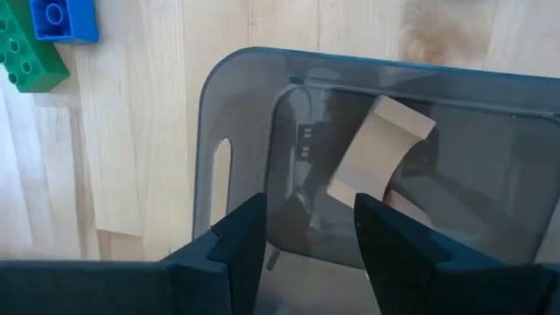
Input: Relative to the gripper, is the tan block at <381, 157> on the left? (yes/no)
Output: no
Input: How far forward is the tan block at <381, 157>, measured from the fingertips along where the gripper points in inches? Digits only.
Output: 2.5
